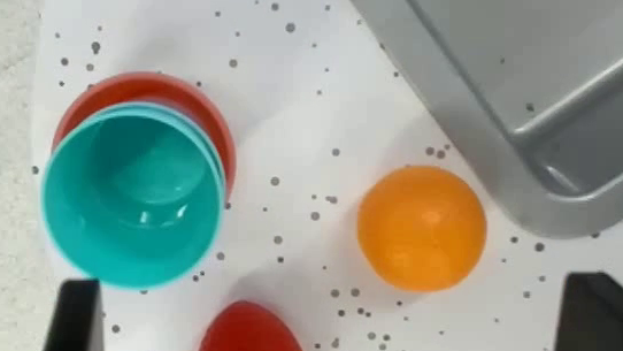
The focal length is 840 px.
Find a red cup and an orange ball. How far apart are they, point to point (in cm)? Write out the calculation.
Red cup: at (148, 83), depth ≈ 27.1 cm
Orange ball: at (418, 221), depth ≈ 26.8 cm
Difference across the image ≈ 9.7 cm
Depth difference = 27.1 − 26.8 = 0.3 cm
Distance = √(difference across the image² + depth difference²) = √(9.7² + 0.3²) = 9.7 cm
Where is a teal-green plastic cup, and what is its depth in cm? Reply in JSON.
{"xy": [132, 173], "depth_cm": 28.9}
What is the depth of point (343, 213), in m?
0.305
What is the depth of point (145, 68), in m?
0.298
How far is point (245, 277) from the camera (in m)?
0.316
